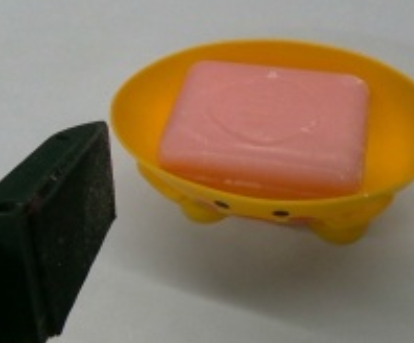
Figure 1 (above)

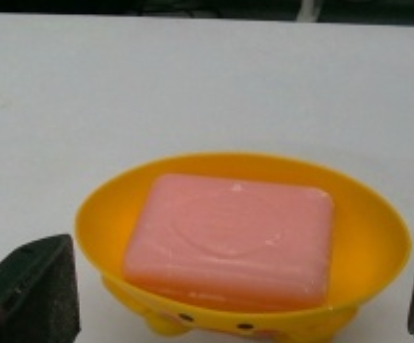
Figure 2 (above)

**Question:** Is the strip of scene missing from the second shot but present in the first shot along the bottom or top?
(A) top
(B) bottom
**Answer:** (B)

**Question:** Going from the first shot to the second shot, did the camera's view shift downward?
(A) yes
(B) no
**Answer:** (B)

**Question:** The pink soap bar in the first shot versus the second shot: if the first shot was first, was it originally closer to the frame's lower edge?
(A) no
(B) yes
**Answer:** (A)

